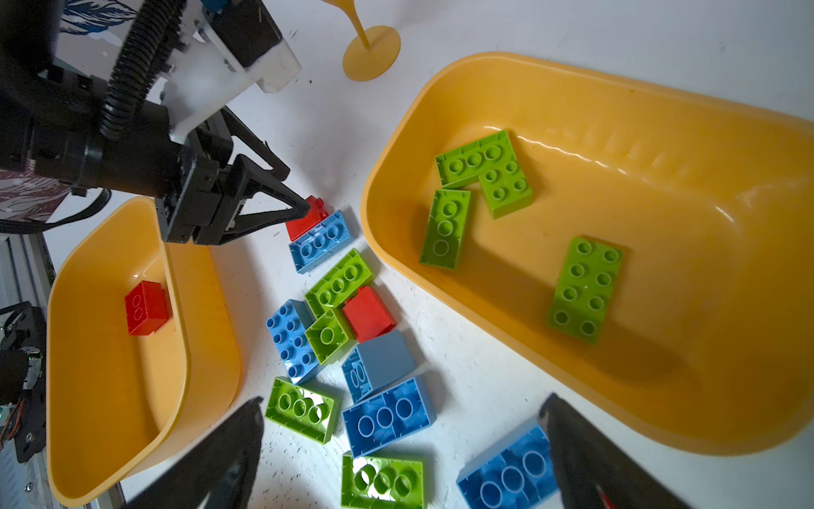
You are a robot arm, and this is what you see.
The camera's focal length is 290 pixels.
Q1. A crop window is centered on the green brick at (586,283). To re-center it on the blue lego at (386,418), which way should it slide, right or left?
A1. left

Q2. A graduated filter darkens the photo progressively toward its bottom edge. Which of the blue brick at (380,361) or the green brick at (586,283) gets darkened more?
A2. the blue brick

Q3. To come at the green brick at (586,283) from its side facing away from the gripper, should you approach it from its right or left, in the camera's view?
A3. right

